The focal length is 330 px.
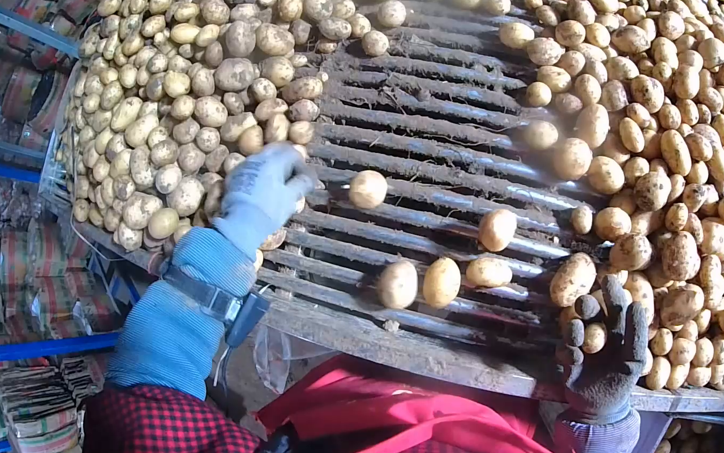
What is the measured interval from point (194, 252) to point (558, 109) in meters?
0.468

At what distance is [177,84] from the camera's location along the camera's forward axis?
0.390m

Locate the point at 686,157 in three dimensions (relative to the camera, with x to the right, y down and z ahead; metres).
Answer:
(0.389, -0.095, 0.247)

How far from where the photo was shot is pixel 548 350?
13.06 inches

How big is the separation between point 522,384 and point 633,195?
271mm

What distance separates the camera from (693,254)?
0.240 m

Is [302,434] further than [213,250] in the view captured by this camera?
No

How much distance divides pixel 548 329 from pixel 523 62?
382mm

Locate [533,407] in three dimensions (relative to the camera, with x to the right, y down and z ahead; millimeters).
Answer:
(320, 342, 494)

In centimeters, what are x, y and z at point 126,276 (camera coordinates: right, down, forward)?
(-154.9, 28.8, 172.8)

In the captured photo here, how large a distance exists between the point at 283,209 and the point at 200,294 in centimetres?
13.6

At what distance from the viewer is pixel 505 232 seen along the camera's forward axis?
0.332 meters

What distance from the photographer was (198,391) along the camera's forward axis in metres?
0.279

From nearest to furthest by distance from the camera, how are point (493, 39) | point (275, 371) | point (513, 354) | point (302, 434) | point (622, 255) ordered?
point (302, 434) < point (622, 255) < point (513, 354) < point (493, 39) < point (275, 371)

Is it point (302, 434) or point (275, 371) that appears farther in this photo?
point (275, 371)

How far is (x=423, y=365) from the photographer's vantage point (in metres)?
0.331

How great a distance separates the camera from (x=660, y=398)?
0.821 ft

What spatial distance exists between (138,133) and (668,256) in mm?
740

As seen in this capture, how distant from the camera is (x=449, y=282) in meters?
0.352

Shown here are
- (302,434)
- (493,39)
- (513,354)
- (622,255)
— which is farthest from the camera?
(493,39)

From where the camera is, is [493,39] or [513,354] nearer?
[513,354]

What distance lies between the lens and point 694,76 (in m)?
0.226

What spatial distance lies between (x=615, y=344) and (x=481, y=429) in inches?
8.25
